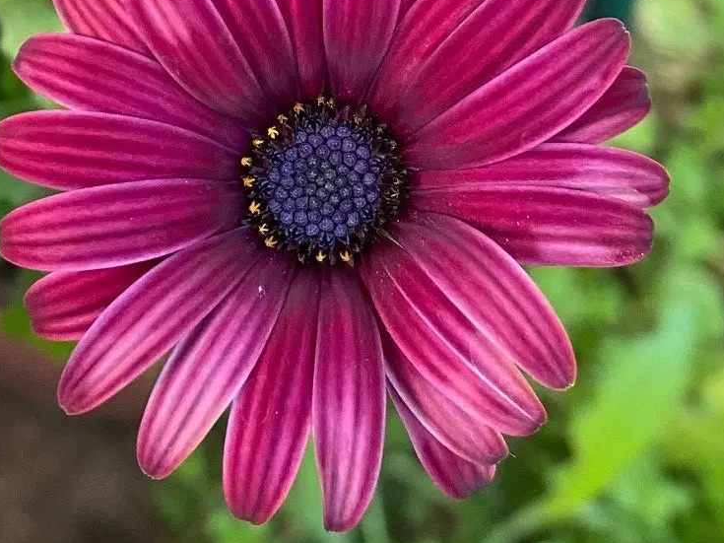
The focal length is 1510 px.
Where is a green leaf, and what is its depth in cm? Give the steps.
Pixel: (630, 402)
Edges: (559, 516), (701, 286)
Span in the image = √((701 − 559)² + (516 − 286)²) = 270 px
Real span ≈ 4.1 cm
Depth = focal length × real span ÷ span in the image = 1510 × 4.1 ÷ 270 = 22.9 cm
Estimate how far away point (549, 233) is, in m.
0.137
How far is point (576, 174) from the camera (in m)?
0.139
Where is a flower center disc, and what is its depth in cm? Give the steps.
Pixel: (323, 181)
Edges: (266, 244), (376, 122)
Span in the image = √((376 − 266)² + (244 − 122)²) = 164 px
Real span ≈ 1.7 cm
Depth = focal length × real span ÷ span in the image = 1510 × 1.7 ÷ 164 = 15.7 cm
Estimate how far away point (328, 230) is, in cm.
15.9
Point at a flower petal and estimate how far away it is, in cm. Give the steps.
Pixel: (347, 400)
Edges: (345, 272), (349, 528)
Span in the image = √((349 − 345)² + (528 − 272)²) = 256 px
Real span ≈ 2.4 cm
Depth = focal length × real span ÷ span in the image = 1510 × 2.4 ÷ 256 = 14.2 cm
